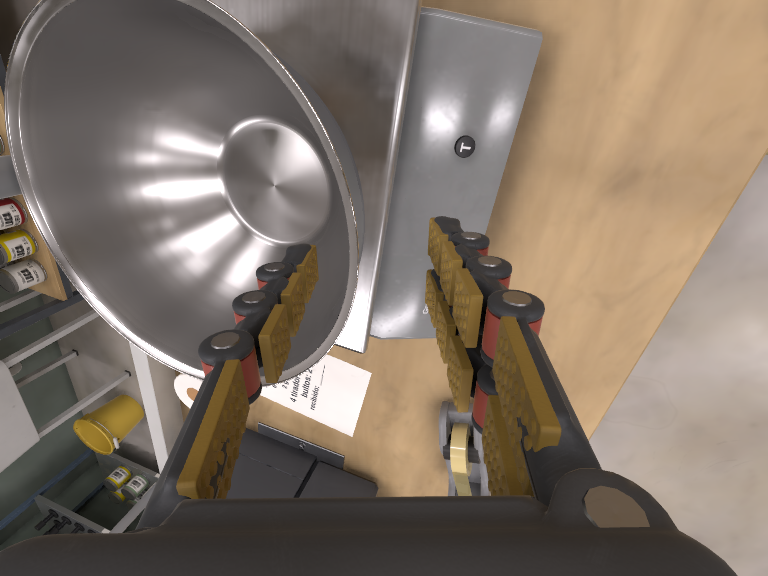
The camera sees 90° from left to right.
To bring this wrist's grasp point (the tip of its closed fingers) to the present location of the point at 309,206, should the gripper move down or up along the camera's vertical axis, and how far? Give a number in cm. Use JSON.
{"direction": "up", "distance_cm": 7.0}

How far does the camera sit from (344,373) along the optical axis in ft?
1.895

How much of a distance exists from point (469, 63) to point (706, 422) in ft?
5.298

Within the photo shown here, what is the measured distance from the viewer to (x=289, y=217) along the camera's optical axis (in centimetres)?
36.2

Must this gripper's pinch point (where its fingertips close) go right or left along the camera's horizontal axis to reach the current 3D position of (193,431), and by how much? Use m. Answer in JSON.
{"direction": "left", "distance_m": 0.035}

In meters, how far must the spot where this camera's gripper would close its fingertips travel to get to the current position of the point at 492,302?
0.074

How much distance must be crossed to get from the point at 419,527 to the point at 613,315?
43.8 centimetres

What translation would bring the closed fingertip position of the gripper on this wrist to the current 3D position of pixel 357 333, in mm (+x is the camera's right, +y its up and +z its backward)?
(-22, -51, -231)

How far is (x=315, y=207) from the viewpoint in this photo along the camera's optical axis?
1.143ft

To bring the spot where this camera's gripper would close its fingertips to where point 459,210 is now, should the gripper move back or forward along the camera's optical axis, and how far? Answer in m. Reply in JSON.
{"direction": "forward", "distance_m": 0.190}

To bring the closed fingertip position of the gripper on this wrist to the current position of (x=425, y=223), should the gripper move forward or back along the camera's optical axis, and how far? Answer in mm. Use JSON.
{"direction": "forward", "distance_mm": 190}

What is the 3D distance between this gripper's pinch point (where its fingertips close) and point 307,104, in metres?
0.093

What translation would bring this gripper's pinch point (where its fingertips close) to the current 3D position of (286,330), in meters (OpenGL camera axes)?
(-0.028, -0.018, 0.039)

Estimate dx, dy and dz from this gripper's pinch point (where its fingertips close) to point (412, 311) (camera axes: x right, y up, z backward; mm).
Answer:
(35, -29, -240)

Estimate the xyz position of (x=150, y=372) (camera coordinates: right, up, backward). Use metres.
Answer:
(-0.394, -0.143, -0.651)

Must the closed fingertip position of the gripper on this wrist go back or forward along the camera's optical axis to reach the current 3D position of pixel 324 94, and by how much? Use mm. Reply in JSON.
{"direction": "forward", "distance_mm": 135}

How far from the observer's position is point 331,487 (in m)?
0.637

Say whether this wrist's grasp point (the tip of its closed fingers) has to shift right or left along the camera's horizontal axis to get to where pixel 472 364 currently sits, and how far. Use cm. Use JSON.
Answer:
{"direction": "right", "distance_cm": 3.5}

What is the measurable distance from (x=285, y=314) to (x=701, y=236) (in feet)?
1.319

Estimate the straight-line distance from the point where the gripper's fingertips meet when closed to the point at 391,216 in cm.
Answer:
19.5
